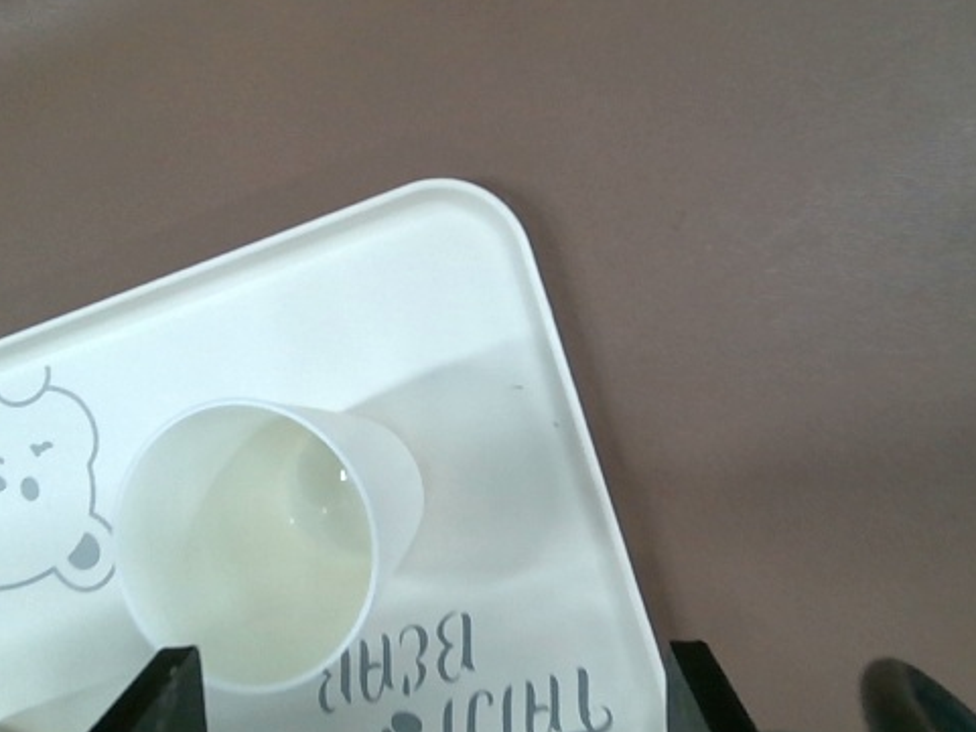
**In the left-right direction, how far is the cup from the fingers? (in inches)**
Left: 2.6 in.

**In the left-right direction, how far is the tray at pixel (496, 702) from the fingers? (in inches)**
Right: 0.6 in.

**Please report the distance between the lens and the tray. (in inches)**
10.9 in.

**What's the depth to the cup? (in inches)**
11.1 in.

